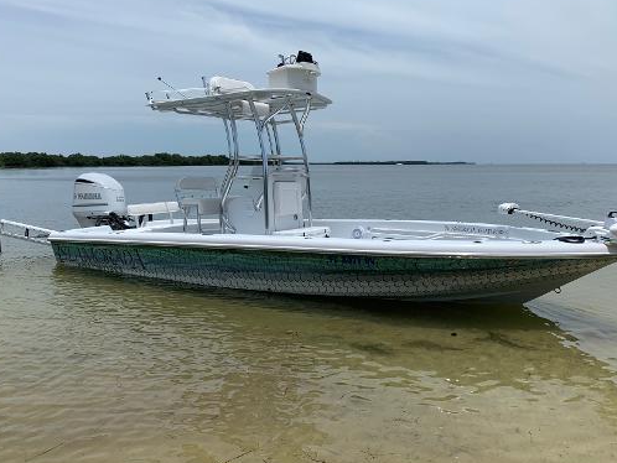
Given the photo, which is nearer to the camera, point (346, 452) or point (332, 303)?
point (346, 452)

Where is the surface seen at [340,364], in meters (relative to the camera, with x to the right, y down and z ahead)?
(0.32, 1.33, 6.00)

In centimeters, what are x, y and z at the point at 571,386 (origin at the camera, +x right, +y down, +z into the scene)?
(236, 139, 536)

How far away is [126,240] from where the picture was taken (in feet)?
31.9

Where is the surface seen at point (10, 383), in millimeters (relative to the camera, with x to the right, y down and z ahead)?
(-2738, 1394, 5579)

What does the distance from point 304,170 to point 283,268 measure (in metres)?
2.13

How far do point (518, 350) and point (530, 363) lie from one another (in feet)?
1.34

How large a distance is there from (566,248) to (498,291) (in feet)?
3.37

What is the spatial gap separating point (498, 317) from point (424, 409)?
3180 millimetres

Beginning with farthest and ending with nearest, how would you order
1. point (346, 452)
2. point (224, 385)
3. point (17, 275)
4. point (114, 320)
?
point (17, 275)
point (114, 320)
point (224, 385)
point (346, 452)

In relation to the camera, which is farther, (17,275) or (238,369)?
(17,275)

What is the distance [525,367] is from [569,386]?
56cm

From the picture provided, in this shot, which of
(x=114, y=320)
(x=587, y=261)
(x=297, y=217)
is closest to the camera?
(x=587, y=261)

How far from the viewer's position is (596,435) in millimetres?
4381

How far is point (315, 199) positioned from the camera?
33.7 m

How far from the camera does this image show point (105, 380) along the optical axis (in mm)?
5665

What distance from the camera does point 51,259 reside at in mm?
13474

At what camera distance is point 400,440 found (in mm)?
4320

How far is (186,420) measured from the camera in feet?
15.5

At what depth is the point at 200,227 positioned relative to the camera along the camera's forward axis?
10028 mm

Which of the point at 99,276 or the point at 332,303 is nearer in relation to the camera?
the point at 332,303

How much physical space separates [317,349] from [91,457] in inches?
112

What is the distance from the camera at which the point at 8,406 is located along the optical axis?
198 inches
